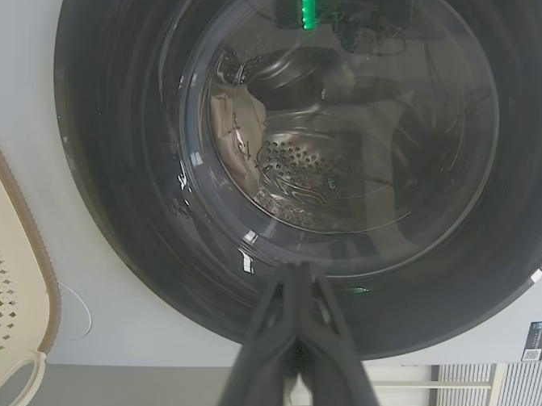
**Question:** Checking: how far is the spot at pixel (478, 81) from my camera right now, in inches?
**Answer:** Approx. 13.4 in.

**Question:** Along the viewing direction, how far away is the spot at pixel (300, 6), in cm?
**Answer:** Approx. 35.5 cm.

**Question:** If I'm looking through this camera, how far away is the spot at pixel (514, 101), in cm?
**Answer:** Approx. 32.5 cm.

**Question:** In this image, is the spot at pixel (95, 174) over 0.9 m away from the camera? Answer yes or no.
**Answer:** No.

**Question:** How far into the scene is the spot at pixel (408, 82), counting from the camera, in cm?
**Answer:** Approx. 36.5 cm.

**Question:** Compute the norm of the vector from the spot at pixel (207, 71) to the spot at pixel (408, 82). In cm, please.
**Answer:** Approx. 18.9 cm.

